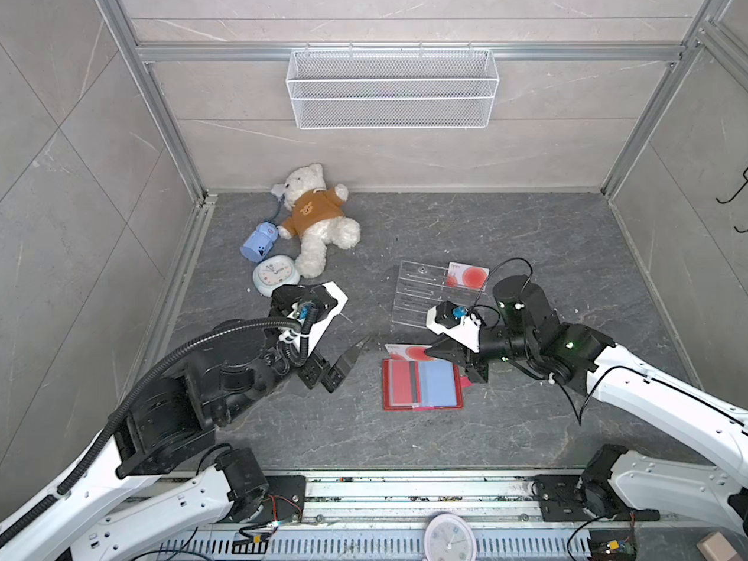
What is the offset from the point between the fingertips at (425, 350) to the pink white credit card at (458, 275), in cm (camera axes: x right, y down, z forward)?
9.1, -10.8, 19.6
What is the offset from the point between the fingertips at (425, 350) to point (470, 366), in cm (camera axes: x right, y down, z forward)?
5.8, -0.3, -9.6
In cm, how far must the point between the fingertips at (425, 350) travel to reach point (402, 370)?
18.3
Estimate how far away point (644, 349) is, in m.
0.94
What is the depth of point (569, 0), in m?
0.88
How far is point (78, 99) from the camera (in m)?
0.79
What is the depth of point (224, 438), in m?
0.82
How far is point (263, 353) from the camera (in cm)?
44.2
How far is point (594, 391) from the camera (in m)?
0.55
